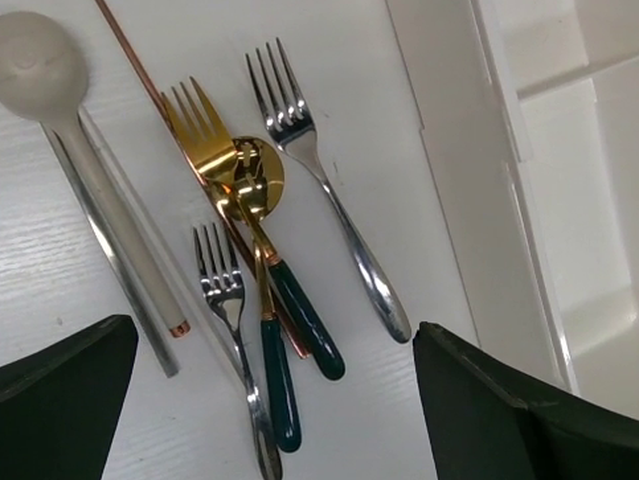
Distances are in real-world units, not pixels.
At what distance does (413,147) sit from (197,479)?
0.775 feet

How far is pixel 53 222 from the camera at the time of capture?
0.859ft

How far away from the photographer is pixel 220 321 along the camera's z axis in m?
0.29

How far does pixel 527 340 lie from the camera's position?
284mm

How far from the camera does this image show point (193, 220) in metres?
0.28

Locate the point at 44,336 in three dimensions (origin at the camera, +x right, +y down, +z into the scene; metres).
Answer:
(-0.146, 0.051, 0.264)

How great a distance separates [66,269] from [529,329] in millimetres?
246

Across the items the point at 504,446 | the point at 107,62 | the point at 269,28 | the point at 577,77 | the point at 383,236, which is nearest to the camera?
the point at 504,446

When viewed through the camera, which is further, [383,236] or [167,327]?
[383,236]

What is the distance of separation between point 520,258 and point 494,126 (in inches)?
2.60

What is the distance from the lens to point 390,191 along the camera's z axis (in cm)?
31.7

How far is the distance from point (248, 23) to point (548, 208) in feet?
0.72

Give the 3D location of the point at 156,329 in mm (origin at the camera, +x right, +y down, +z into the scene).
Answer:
(-90, 50, 281)

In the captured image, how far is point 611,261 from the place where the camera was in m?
0.37

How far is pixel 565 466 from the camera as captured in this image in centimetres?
6.8

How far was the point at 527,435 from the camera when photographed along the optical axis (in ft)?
0.26

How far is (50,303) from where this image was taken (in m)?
0.26

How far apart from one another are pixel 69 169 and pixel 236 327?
0.12 meters

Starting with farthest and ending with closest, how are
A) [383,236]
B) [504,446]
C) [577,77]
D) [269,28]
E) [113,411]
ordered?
[577,77], [383,236], [269,28], [113,411], [504,446]

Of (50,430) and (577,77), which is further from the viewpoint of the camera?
(577,77)

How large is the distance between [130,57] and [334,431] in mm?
244

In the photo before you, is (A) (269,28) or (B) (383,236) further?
(B) (383,236)

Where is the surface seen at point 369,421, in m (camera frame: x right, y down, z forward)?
(0.032, 0.116, 0.326)
